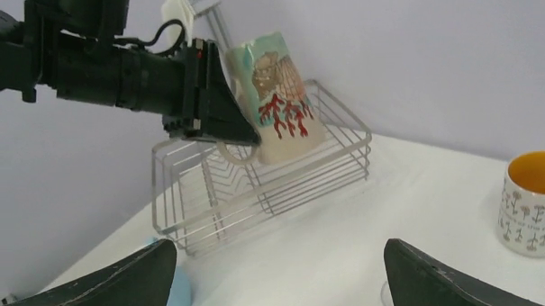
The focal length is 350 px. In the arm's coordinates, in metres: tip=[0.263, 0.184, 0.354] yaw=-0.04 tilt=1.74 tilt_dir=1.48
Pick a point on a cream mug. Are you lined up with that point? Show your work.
Cream mug: at (537, 216)
Spot straight below the gripper: below the image
Offset right in the image ≈ 0.246 m
Offset up in the image ≈ 0.205 m
Image right, in the arm's axes = (cos(yaw), sin(yaw)) = (cos(-0.04), sin(-0.04)) = (0.999, -0.040)
Image up, in the arm's axes = (-sin(yaw), cos(yaw)) = (0.040, 0.999)
Move = offset right × image right + offset up × image up = 0.246 × (0.999, -0.040) + 0.205 × (0.040, 0.999) = (0.254, 0.195) m
New position = tip + move = (0.263, 0.184) + (0.254, 0.195) = (0.517, 0.379) m
Distance to move = √(0.254² + 0.195²) = 0.320 m
Lined up (within 0.02 m)? 0.320 ≥ 0.02, so no
